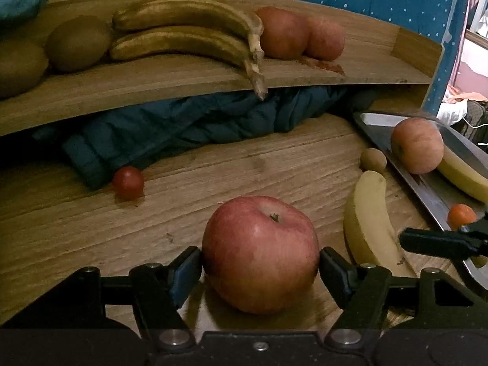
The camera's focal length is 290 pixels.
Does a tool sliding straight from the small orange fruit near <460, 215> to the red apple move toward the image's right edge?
no
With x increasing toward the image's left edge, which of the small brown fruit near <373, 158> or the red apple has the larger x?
the red apple
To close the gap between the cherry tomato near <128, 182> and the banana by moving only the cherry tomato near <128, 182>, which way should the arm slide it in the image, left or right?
right
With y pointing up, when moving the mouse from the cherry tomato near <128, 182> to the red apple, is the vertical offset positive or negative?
negative
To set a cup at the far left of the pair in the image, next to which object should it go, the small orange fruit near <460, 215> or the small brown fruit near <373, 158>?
the small brown fruit
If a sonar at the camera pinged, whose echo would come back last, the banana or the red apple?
the banana
